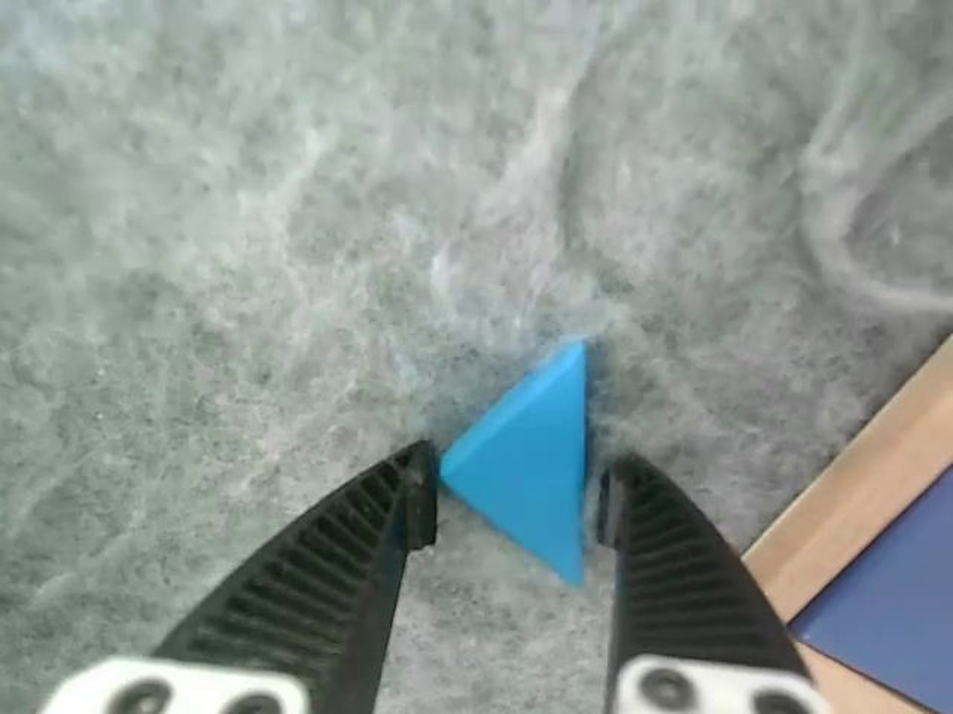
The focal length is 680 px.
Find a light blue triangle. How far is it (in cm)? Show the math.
Location: (529, 448)
Endpoints: (443, 456), (587, 462)
Size in the image = √((587 − 443)² + (462 − 456)²) = 144 px
Physical size ≈ 2.5 cm
Distance from the camera = focal length × physical size ÷ size in the image = 680 × 2.5 ÷ 144 = 11.8 cm
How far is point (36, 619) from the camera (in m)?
0.14
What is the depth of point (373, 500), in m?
0.11
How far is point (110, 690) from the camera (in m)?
0.07
